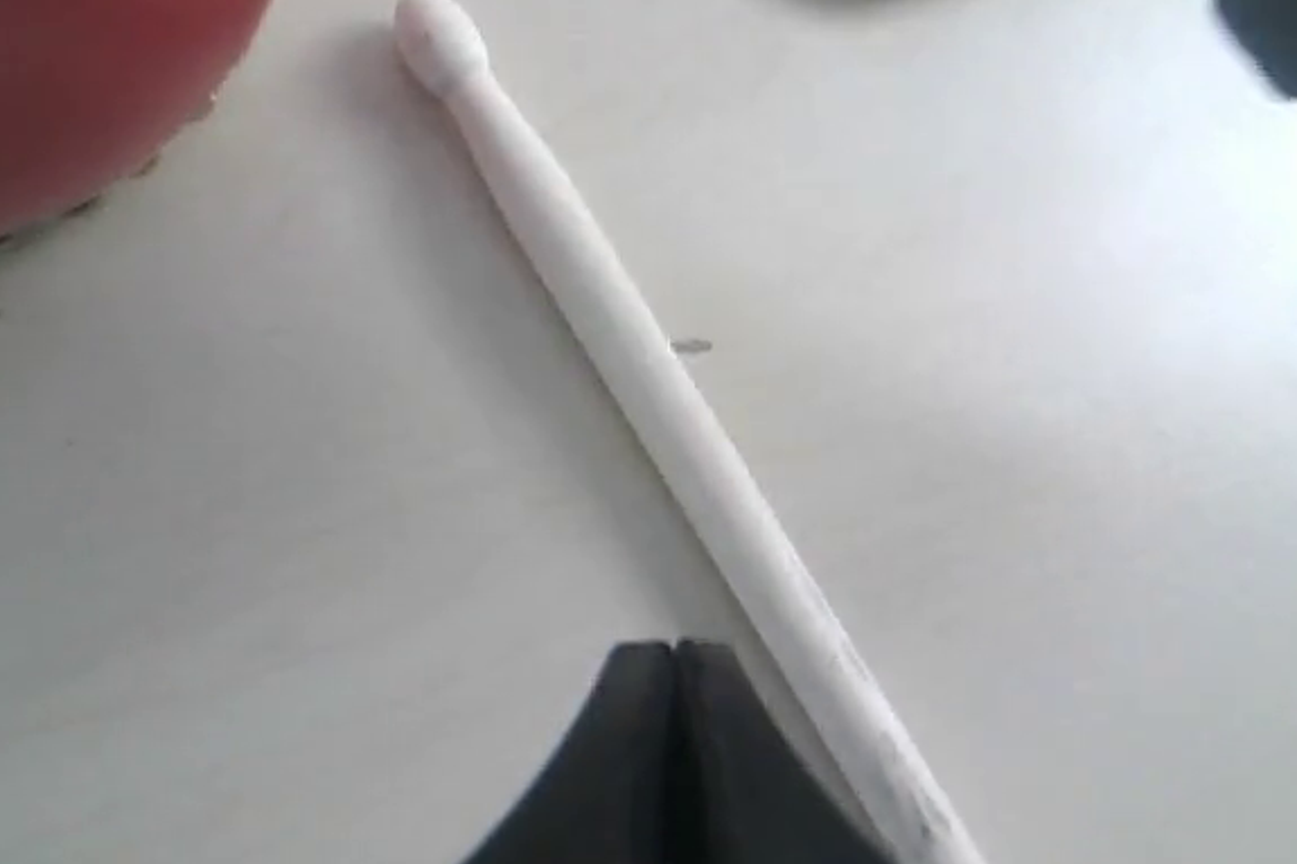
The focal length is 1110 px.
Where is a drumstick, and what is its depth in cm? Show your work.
Pixel: (689, 445)
Edge pixels: (685, 511), (750, 471)
Size in the image = sqrt((750 - 685)**2 + (511 - 471)**2) = 76 px
True size ~ 1.5 cm
Distance from the camera = focal length * true size / size in the image = 1110 * 1.5 / 76 = 21.9 cm
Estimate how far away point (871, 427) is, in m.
0.218
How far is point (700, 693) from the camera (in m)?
0.101
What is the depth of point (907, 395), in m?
0.222
